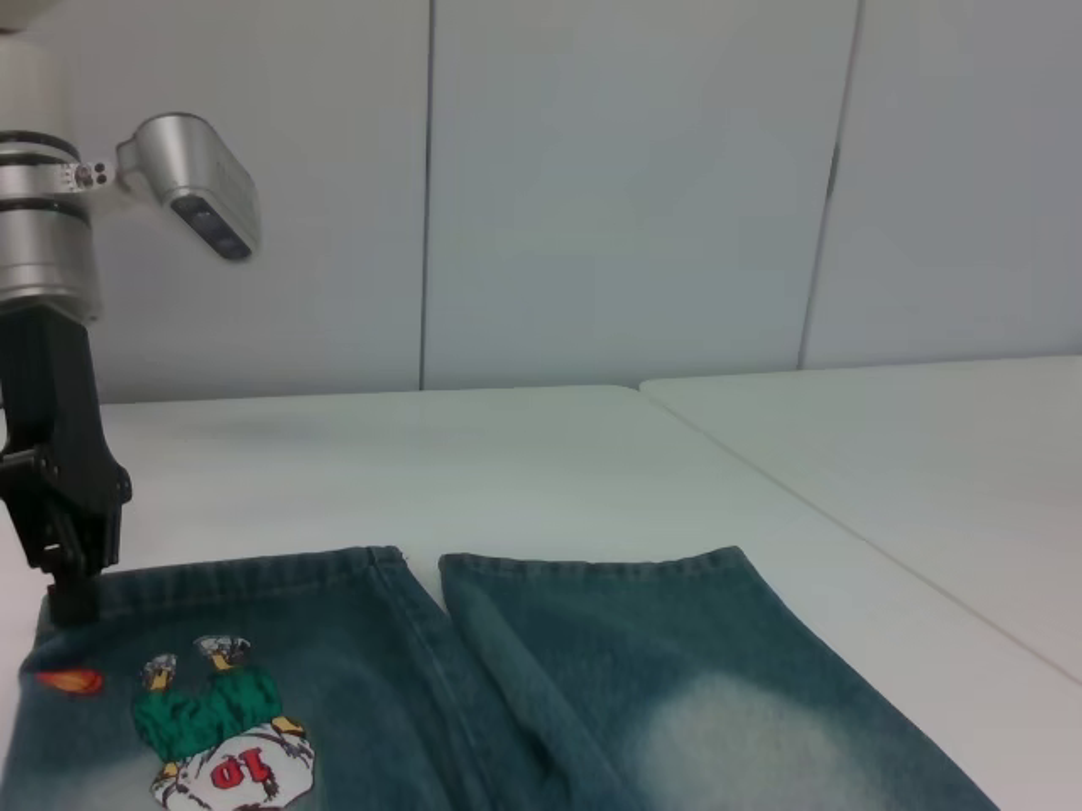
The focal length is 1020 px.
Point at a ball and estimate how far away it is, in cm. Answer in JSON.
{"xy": [65, 681], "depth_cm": 44.3}
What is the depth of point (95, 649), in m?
0.468
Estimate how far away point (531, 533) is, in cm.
62.6
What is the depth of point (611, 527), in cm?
64.2
